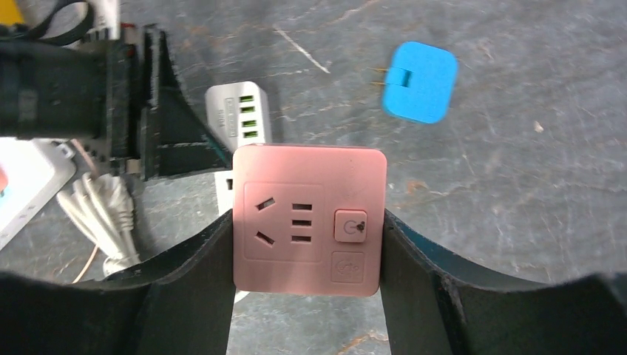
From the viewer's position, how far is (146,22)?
31.2 cm

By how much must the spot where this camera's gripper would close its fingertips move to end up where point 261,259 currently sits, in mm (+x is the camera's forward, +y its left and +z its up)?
(-25, 18, -15)

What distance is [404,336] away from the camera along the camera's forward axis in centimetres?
10.0

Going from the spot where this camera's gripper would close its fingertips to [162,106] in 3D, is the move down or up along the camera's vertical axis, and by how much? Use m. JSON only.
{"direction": "up", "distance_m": 0.067}

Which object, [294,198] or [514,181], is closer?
[294,198]

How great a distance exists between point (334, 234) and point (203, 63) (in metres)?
0.258

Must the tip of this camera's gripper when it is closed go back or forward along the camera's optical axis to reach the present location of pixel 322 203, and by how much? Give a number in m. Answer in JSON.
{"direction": "back", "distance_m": 0.029}

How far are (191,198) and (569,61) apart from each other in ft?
1.240

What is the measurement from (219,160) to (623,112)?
364mm

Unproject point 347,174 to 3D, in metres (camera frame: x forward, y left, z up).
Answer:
(0.119, -0.013, 0.001)

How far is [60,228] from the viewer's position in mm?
331

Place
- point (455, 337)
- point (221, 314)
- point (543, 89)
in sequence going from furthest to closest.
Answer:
point (543, 89) > point (221, 314) > point (455, 337)

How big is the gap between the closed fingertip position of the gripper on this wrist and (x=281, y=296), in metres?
0.199

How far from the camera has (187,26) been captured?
1.016 ft

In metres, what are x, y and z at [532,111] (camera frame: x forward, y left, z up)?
(0.292, -0.204, 0.062)

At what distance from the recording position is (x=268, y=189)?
121 millimetres

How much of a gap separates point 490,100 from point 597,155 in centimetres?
11.0

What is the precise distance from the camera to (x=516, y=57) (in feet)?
0.953

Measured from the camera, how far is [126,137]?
20.2 centimetres

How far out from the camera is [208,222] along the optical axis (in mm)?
320

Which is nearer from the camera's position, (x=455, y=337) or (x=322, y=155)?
(x=455, y=337)

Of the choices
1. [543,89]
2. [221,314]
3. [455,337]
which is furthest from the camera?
[543,89]

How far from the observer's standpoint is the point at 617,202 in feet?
0.959

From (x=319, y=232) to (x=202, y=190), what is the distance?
0.737 feet

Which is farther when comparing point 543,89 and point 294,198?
point 543,89

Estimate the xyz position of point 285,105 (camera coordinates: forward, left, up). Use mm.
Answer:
(307, 26, 70)

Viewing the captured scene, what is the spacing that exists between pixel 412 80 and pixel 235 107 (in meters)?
0.156
